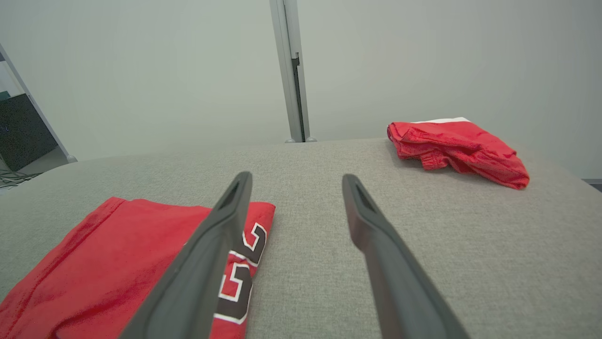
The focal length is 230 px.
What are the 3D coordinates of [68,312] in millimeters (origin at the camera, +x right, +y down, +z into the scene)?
(-176, 114, 165)

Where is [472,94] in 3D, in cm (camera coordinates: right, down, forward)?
(49.0, -19.6, 63.7)

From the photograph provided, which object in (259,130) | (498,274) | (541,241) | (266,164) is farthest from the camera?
(259,130)

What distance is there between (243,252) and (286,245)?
0.053 m

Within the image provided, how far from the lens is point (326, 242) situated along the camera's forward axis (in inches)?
9.15

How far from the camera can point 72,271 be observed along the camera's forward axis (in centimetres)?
19.8

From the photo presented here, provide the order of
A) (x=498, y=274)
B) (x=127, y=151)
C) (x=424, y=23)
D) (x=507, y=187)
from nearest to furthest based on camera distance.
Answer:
(x=498, y=274) → (x=507, y=187) → (x=424, y=23) → (x=127, y=151)

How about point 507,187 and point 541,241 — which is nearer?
point 541,241

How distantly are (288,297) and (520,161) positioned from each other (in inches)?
12.38

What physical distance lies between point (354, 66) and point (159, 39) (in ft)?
1.914

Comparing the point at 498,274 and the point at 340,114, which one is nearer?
the point at 498,274

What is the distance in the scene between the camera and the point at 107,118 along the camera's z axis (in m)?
0.848

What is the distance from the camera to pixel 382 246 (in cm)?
7.1

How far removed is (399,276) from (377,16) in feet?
2.231

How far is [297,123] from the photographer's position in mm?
761

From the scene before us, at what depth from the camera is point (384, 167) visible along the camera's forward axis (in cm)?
34.0

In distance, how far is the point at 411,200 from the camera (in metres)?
0.273

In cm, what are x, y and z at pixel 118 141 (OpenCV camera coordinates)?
(-71.3, -8.9, 89.3)

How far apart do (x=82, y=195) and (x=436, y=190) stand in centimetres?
55.2

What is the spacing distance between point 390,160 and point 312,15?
1.524 feet

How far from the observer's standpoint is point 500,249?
206 millimetres

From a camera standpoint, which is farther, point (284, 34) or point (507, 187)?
point (284, 34)

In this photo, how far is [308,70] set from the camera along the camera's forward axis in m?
0.670
